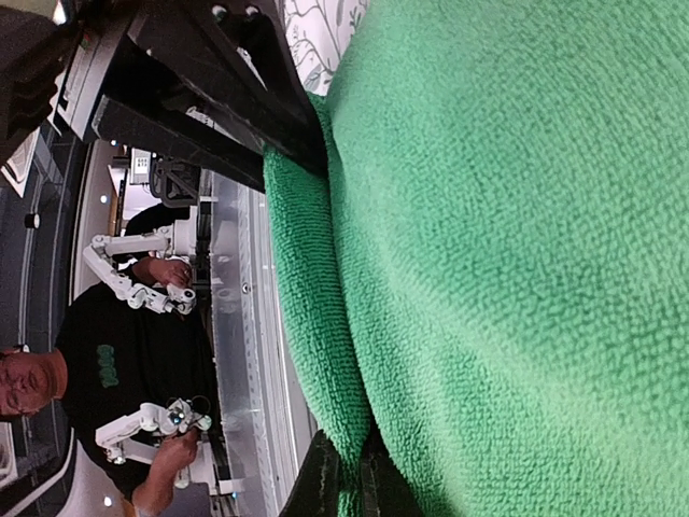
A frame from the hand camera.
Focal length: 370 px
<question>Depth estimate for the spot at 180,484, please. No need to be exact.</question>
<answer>Around 30 in.</answer>
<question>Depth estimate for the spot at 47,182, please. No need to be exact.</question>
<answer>Around 143 in.</answer>
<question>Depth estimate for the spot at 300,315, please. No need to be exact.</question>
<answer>Around 4 in.</answer>
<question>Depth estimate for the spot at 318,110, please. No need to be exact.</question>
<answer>Around 5 in.</answer>
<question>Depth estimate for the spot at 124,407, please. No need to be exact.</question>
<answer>Around 32 in.</answer>
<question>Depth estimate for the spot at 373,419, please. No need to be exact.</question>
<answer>Around 3 in.</answer>
